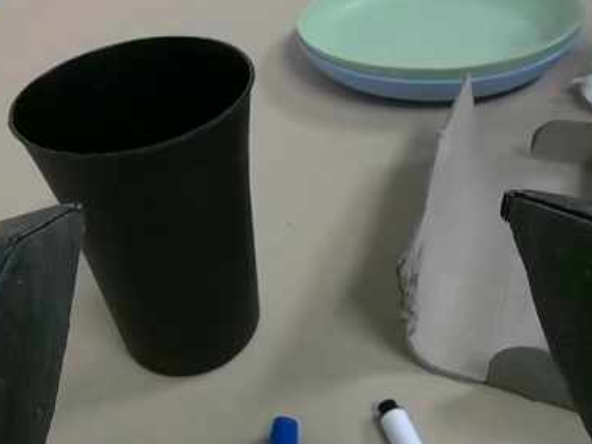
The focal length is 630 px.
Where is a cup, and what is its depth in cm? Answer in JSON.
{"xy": [177, 155], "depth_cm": 17.5}
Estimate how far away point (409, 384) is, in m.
0.218
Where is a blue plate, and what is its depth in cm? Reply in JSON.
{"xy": [412, 90], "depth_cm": 35.7}
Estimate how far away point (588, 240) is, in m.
0.081
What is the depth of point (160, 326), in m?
0.216
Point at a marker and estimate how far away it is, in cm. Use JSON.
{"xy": [395, 419], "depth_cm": 20.1}
